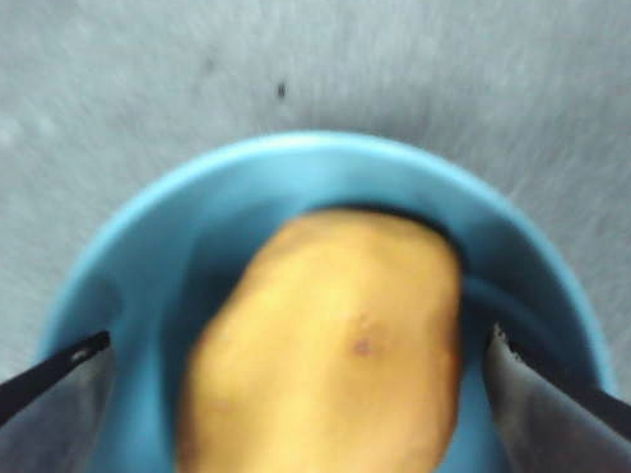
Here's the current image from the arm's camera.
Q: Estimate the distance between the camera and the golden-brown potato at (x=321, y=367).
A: The golden-brown potato at (x=321, y=367) is at a depth of 4.6in.
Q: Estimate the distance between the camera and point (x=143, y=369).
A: Point (x=143, y=369) is at a depth of 5.8in.
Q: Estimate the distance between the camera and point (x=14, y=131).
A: Point (x=14, y=131) is at a depth of 7.1in.
